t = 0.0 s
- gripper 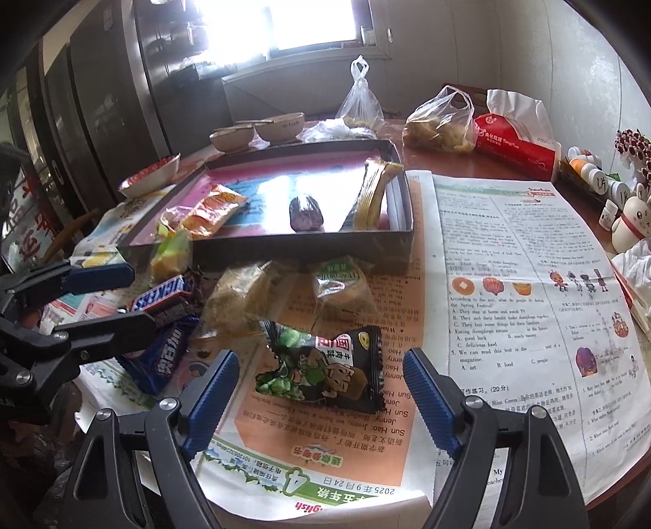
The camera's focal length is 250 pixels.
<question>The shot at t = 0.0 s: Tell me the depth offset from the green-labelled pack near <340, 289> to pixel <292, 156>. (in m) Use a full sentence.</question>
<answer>The camera's distance to pixel <292, 156> is greater than its distance to the green-labelled pack near <340, 289> by 0.191 m.</answer>
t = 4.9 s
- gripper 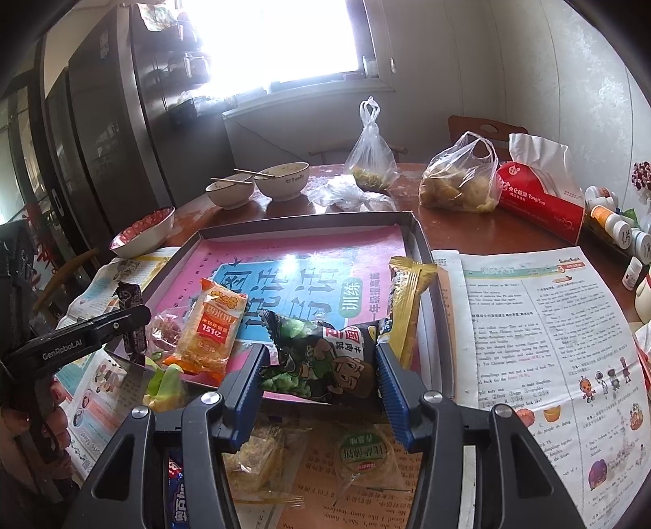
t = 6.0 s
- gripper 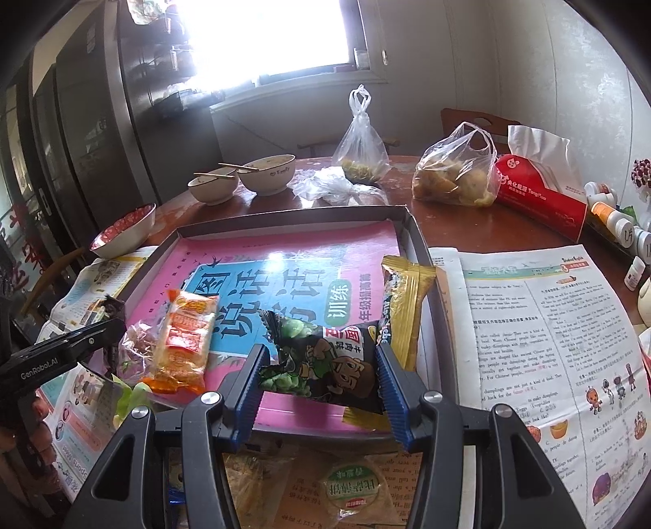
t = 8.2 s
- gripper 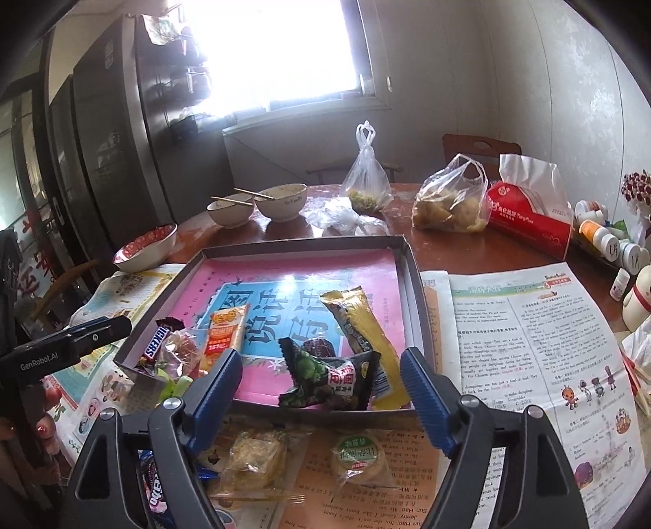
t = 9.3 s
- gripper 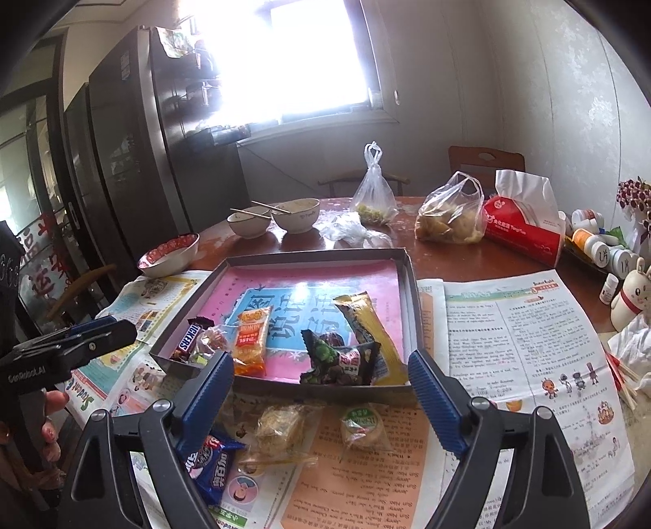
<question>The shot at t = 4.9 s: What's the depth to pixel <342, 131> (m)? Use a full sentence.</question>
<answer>The distance from the camera to pixel <342, 131> comes out to 1.101 m.</answer>
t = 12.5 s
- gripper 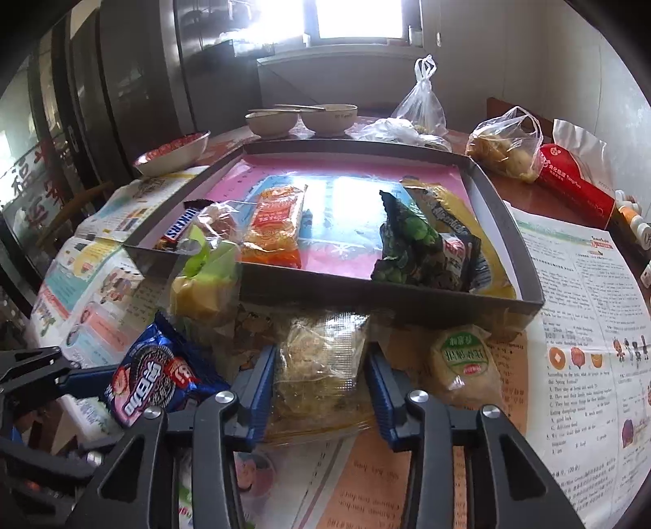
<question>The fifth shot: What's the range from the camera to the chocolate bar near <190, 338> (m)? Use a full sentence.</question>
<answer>The camera sees the chocolate bar near <190, 338> at a depth of 0.274 m.</answer>
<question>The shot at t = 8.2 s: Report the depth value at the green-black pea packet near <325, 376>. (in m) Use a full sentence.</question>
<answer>Along the camera's viewing axis, the green-black pea packet near <325, 376> is 0.144 m out.</answer>
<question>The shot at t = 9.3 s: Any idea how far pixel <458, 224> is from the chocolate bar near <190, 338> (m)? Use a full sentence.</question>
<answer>The distance separating pixel <458, 224> and the chocolate bar near <190, 338> is roughly 0.466 m.</answer>
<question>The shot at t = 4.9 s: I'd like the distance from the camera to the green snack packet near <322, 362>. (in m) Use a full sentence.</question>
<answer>The range from the camera to the green snack packet near <322, 362> is 0.104 m.</answer>
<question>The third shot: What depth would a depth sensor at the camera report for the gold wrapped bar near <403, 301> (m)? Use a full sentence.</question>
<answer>Measured from the camera, the gold wrapped bar near <403, 301> is 0.141 m away.</answer>
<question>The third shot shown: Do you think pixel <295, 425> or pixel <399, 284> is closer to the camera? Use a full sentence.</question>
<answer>When pixel <295, 425> and pixel <399, 284> are compared by distance to the camera, the closer is pixel <295, 425>.</answer>
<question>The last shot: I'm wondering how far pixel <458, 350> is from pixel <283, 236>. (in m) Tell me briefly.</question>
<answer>From pixel <283, 236> to pixel <458, 350> it is 0.116 m.</answer>
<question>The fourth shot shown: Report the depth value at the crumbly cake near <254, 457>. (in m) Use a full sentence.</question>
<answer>The z-distance from the camera to the crumbly cake near <254, 457> is 0.124 m.</answer>
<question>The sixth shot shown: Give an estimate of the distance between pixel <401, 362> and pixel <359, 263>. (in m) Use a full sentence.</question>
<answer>Measured point to point, pixel <401, 362> and pixel <359, 263> are 0.070 m apart.</answer>
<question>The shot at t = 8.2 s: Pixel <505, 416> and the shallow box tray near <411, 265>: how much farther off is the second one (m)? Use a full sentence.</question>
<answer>Behind pixel <505, 416>, at a greater camera distance, sits the shallow box tray near <411, 265>, by 0.200 m.</answer>
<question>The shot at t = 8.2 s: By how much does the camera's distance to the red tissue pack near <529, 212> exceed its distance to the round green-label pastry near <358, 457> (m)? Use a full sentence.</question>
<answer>The offset in depth of the red tissue pack near <529, 212> relative to the round green-label pastry near <358, 457> is 0.172 m.</answer>
